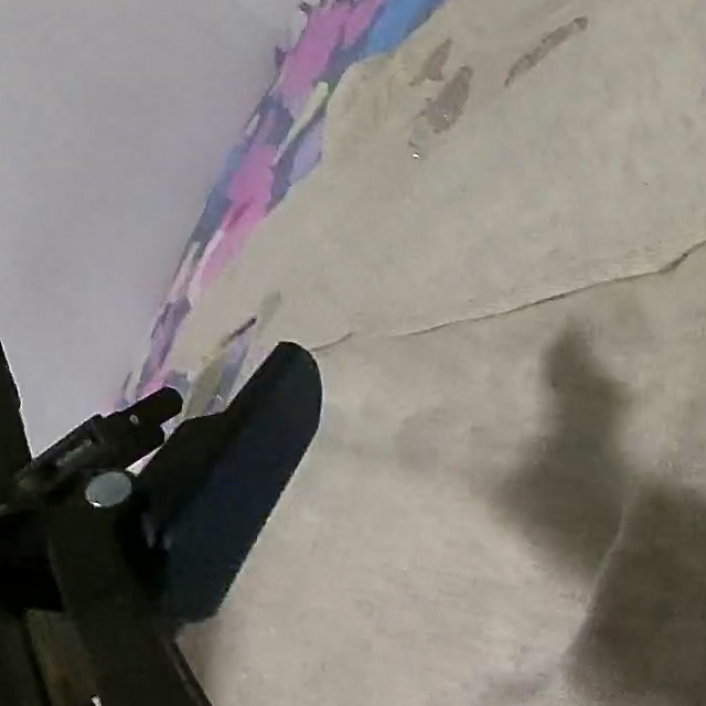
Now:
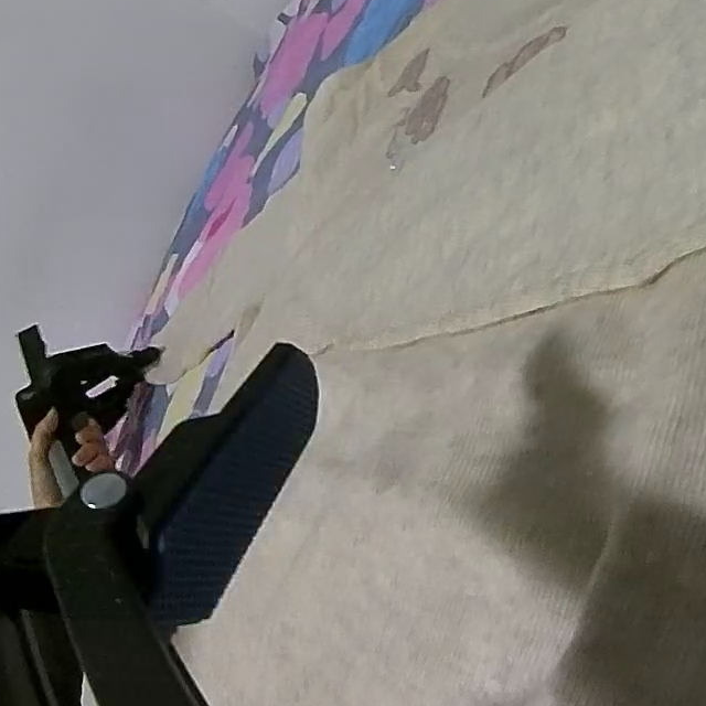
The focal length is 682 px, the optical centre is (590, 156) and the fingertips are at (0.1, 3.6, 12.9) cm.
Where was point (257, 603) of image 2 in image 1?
[277, 590]
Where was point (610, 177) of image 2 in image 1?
[629, 167]
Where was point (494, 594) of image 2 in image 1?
[511, 577]
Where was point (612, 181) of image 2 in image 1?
[631, 172]
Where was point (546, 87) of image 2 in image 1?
[567, 79]
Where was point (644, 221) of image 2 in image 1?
[662, 211]
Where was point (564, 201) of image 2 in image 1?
[584, 192]
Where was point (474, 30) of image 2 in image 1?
[496, 21]
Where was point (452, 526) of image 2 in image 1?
[471, 511]
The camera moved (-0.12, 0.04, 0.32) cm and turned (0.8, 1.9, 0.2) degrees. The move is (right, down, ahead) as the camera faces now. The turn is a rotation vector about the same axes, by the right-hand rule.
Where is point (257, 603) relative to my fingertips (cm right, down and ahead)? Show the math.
In image 1: (277, 590)
Lens distortion: too large to triangulate
Depth ≈ 18.6 cm
Right of the camera ≈ -12.1 cm
Down from the camera ≈ 16.3 cm
Offset = (right, down, depth) - fingertips = (-12.1, 16.3, 18.6) - (0.1, 3.6, 12.9) = (-12.2, 12.7, 5.7) cm
Would the fingertips close on that exact spot? no
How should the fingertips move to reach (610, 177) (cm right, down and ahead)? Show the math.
In image 1: (629, 167)
Lens distortion: small
Corrected for the turn = (629, 167) rotated by (-0.8, -1.9, -0.2) degrees = (606, 176)
Disparity in x = 606 - 610 = -4 px, too small to triangulate
Depth ≈ 19.4 cm
Right of the camera = (x - centre x) × depth / focal length = (610 - 590) × 19.4 / 682 = 0.6 cm
Down from the camera = (y - centre y) × depth / focal length = (177 - 156) × 19.4 / 682 = 0.6 cm
Offset = (right, down, depth) - fingertips = (0.6, 0.6, 19.4) - (0.1, 3.6, 12.9) = (0.5, -3.0, 6.5) cm
Would the fingertips close on that exact spot? no
